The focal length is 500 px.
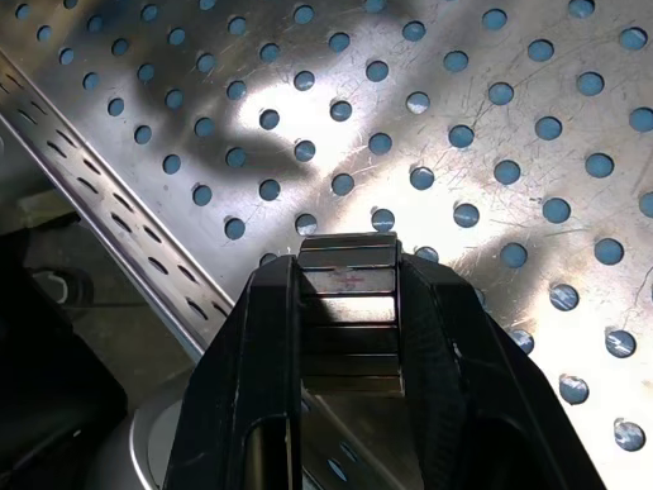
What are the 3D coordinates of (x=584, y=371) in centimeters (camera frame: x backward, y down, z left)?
(-12.4, 3.0, -6.1)

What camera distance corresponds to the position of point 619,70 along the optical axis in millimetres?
131

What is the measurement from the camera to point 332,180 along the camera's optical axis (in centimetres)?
14.7

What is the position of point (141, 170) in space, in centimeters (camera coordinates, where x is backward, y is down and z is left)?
(-16.6, -2.5, 6.3)

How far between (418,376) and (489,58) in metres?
0.098

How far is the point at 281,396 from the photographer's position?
0.062 m

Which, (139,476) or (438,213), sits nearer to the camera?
(438,213)

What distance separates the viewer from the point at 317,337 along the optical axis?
3.79 inches

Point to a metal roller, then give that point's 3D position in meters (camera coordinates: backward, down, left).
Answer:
(349, 317), at (-0.093, 0.013, -0.004)

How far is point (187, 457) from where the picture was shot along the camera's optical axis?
0.194 ft

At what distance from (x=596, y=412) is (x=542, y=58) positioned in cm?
9.0

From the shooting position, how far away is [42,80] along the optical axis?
182 millimetres

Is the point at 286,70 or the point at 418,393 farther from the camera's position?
the point at 286,70

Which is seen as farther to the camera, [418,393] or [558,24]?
[558,24]

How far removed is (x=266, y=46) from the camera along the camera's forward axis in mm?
159

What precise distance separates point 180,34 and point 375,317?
13.0cm

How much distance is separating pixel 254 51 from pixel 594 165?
10.5cm

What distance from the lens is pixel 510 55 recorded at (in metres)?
0.138
